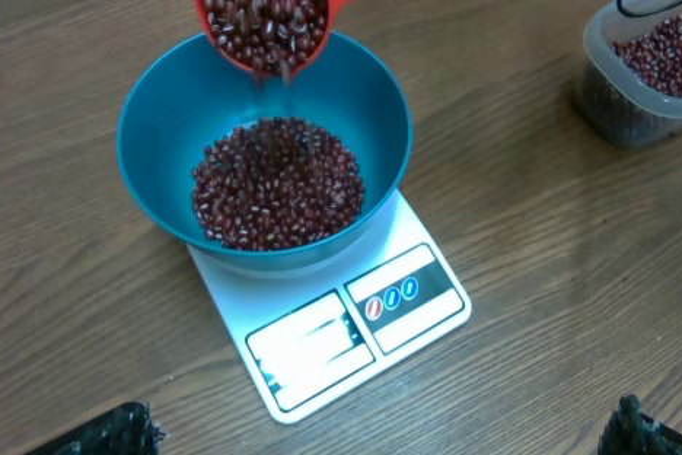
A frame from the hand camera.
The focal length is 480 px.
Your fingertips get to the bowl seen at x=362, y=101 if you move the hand 0.017 m left, 0.029 m up and 0.272 m forward.
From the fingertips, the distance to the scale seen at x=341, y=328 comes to 0.220 m.
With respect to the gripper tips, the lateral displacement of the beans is 0.072 m left.
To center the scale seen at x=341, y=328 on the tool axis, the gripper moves 0.029 m left and 0.105 m down.
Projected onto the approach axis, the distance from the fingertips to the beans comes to 0.235 m.
